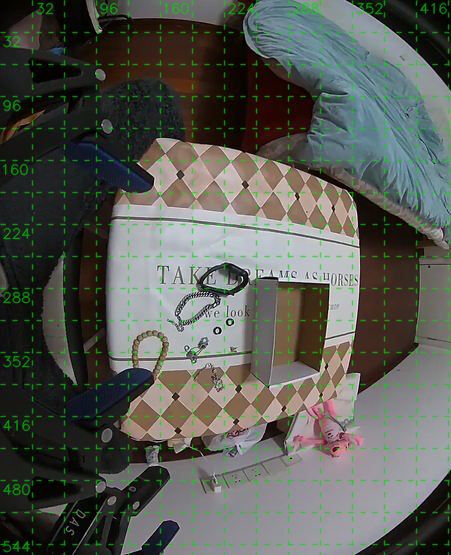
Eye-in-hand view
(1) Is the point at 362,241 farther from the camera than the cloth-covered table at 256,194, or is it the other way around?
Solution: the point at 362,241
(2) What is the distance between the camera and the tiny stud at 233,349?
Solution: 0.370 m
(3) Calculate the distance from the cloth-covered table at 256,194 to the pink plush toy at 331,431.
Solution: 1.013 m
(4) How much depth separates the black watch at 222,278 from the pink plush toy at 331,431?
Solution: 0.342 m
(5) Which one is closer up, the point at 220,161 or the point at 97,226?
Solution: the point at 220,161
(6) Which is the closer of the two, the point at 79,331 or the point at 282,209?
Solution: the point at 79,331
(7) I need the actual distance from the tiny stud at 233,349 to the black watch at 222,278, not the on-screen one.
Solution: 0.129 m
